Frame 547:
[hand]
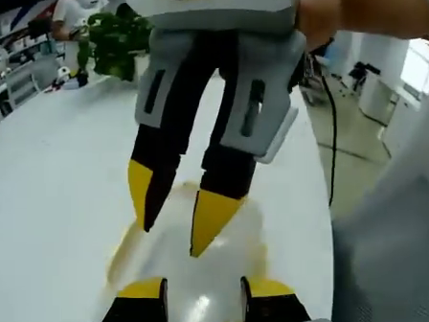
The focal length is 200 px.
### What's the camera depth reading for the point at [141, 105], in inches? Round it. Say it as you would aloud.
Five inches

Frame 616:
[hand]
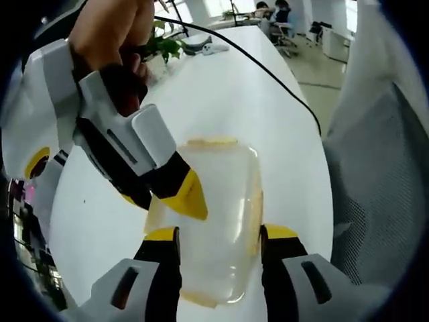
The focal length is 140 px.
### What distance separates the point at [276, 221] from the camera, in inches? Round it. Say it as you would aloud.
Seven inches

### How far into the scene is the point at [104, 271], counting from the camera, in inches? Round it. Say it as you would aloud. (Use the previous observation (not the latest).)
Seven inches

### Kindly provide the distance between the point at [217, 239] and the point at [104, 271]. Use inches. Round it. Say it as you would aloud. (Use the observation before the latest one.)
Six inches

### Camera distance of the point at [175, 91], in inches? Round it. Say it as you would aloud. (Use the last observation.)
Sixteen inches

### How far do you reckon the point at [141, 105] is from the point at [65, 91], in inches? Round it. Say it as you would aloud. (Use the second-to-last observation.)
Thirty-three inches

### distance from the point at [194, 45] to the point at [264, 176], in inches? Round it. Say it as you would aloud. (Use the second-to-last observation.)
Ten inches

